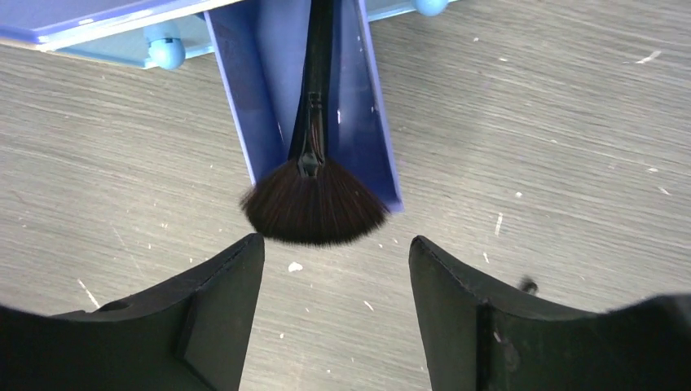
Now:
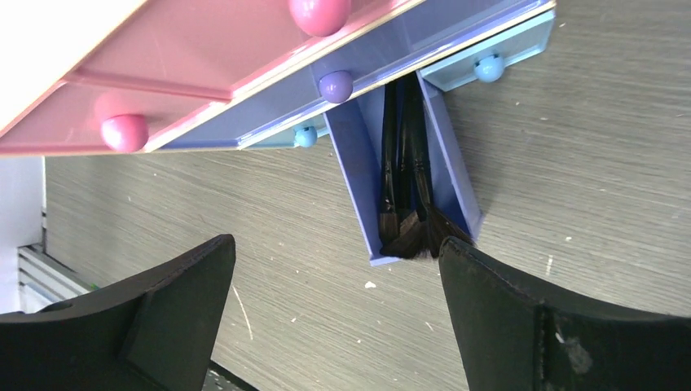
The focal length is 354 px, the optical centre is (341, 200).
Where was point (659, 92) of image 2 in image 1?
[611, 36]
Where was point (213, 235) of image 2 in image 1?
[43, 221]
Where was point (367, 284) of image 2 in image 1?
[292, 266]
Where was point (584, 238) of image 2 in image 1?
[533, 192]
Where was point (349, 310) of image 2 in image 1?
[268, 301]
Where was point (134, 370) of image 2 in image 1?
on the gripper
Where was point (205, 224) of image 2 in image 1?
[26, 205]
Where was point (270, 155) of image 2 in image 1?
[136, 97]
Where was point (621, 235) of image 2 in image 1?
[566, 188]
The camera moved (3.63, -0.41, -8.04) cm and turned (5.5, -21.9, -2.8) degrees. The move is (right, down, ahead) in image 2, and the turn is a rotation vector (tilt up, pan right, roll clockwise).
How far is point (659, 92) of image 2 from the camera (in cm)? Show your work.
In image 1: (611, 36)
Lens distortion: small
Corrected for the turn = (611, 36) rotated by (-5.5, 21.9, 2.8) degrees = (920, 25)
Disparity in x = 920 − 659 = 261 px
Pixels from centre = 920 − 341 = 579 px
Depth = (focal length × move right − pixels from centre × move ahead) / disparity = (354 × 3.63 − 579 × (-8.04)) / 261 = (1285.02 − (-4655.16)) / 261 = 5940.18 / 261 = 22.8 cm
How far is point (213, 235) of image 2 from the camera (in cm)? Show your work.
In image 1: (43, 221)
Lens distortion: small
Corrected for the turn = (43, 221) rotated by (-5.5, 21.9, 2.8) degrees = (222, 239)
Disparity in x = 222 − 213 = 9 px, too small to triangulate
Depth by eye ≈ 42.5 cm
